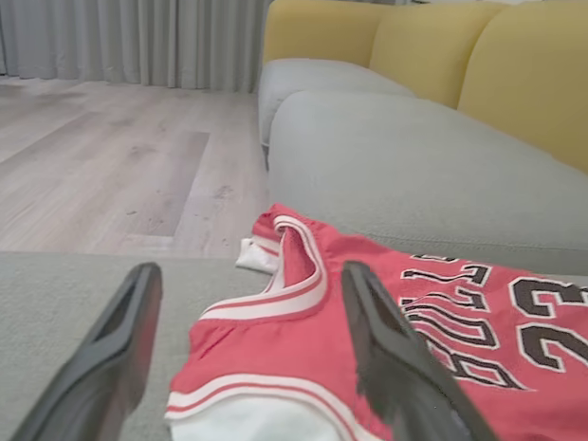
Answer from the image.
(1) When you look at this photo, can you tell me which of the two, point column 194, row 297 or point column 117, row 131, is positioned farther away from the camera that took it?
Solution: Point column 117, row 131.
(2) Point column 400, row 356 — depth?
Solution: 0.3 ft.
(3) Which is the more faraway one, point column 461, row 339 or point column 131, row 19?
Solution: Point column 131, row 19.
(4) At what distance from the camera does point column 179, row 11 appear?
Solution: 10.9 ft.
